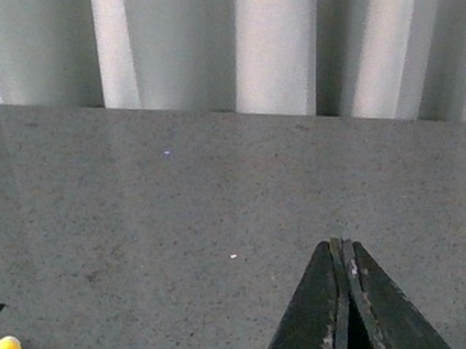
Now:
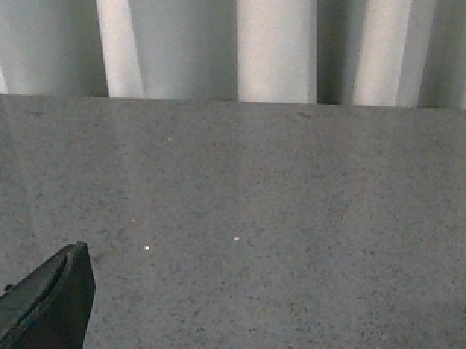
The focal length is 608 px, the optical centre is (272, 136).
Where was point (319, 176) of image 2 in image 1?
[318, 191]
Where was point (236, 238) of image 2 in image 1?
[233, 256]
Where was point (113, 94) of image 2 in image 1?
[109, 105]
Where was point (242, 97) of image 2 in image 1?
[240, 109]
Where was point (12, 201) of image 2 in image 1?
[5, 215]
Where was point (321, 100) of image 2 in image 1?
[320, 112]
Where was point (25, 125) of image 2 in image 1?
[19, 136]
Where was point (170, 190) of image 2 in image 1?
[166, 205]
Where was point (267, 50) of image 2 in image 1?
[266, 62]
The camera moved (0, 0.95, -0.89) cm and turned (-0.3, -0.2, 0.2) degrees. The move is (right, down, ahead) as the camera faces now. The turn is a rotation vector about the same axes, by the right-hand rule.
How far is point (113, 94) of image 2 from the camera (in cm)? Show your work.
In image 1: (109, 105)
Lens distortion: small
With the camera's turn undone = (109, 105) rotated by (0.3, 0.2, -0.2) degrees = (111, 102)
Disparity in y = 102 - 94 = 8 px, too small to triangulate
Depth by eye ≈ 68.9 cm
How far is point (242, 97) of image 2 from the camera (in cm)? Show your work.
In image 1: (240, 109)
Lens distortion: small
With the camera's turn undone = (240, 109) rotated by (0.3, 0.2, -0.2) degrees = (242, 106)
Disparity in y = 106 - 97 = 9 px, too small to triangulate
Depth by eye ≈ 68.7 cm
